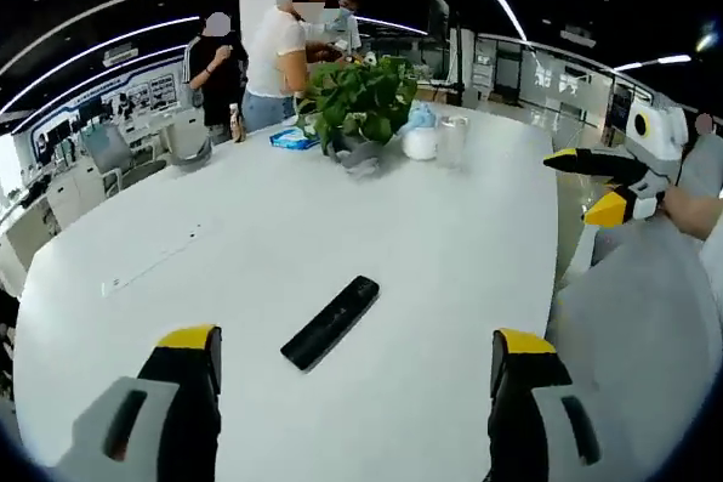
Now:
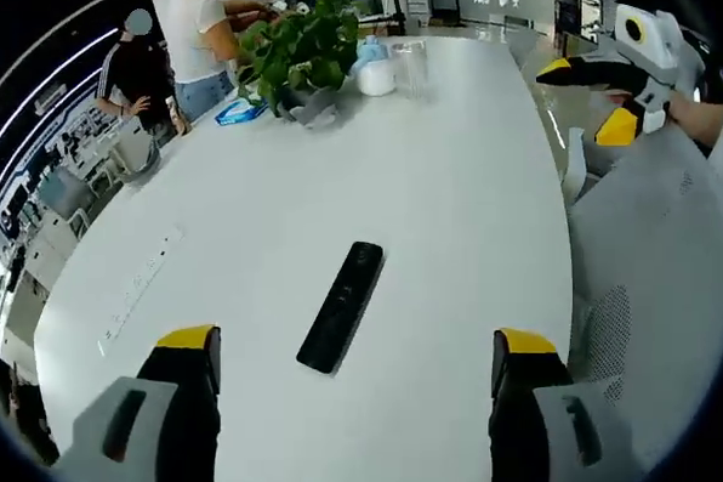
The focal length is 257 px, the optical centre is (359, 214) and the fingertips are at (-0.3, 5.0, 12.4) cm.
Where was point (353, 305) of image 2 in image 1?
[342, 322]
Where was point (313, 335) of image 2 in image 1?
[301, 336]
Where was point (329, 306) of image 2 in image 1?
[322, 318]
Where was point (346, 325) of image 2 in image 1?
[332, 336]
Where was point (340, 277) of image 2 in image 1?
[338, 299]
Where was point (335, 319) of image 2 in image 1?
[325, 329]
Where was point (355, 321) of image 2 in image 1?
[339, 334]
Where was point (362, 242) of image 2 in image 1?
[364, 277]
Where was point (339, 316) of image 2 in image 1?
[328, 327]
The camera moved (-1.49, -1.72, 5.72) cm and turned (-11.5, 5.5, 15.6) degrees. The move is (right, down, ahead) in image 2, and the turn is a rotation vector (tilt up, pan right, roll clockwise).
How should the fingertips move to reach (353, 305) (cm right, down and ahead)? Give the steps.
Same point in image 1: (342, 322)
Lens distortion: too large to triangulate
Depth ≈ 24.7 cm
Right of the camera ≈ -0.6 cm
Down from the camera ≈ 9.1 cm
From the fingertips = (right, down, depth) - fingertips = (-0.6, 9.1, 24.7) - (-0.3, 5.0, 12.4) = (-0.3, 4.1, 12.3) cm
Would the fingertips close on that exact spot? no
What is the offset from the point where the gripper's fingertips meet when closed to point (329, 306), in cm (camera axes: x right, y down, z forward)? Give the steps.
Same point in image 1: (322, 318)
Lens distortion: too large to triangulate
Depth ≈ 24.7 cm
Right of the camera ≈ -3.1 cm
Down from the camera ≈ 9.3 cm
From the fingertips = (right, down, depth) - fingertips = (-3.1, 9.3, 24.7) - (-0.3, 5.0, 12.4) = (-2.8, 4.3, 12.3) cm
Would the fingertips close on that exact spot? no
